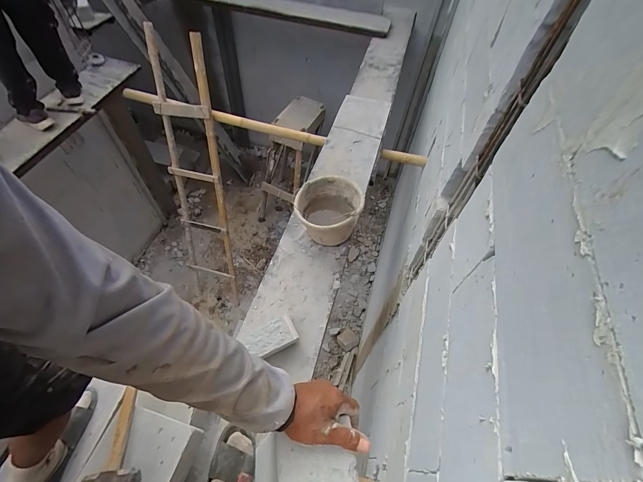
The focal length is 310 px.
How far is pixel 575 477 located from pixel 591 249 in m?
0.218

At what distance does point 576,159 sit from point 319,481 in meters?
0.516

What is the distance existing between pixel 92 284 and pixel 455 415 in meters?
0.594

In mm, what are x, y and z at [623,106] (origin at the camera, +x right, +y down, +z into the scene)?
(331, -147, 342)

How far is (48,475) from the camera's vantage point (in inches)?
28.68

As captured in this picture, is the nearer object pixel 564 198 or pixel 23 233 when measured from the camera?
pixel 23 233

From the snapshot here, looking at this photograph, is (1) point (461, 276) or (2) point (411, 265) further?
(2) point (411, 265)

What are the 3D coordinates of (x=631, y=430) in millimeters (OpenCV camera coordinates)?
(237, 145, 239)

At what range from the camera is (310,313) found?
3.882 ft

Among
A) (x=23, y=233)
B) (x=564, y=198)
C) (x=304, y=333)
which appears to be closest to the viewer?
(x=23, y=233)

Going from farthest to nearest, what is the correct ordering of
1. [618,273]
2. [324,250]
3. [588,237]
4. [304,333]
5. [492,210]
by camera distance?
[324,250] → [304,333] → [492,210] → [588,237] → [618,273]

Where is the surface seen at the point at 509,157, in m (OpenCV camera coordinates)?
(0.383, -0.170, 0.638)

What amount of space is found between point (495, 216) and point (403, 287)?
2.891ft

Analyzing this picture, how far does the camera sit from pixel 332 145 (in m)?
1.825

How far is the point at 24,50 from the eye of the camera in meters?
1.722

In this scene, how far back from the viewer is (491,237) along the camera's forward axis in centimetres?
60.5

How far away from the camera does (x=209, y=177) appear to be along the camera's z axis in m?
2.307

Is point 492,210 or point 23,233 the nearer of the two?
point 23,233

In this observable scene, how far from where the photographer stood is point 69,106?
1.941 m

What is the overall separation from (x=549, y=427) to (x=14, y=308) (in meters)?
0.476

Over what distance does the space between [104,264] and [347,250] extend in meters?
1.135

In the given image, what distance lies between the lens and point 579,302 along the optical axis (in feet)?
1.071

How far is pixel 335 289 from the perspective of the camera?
124.7 centimetres
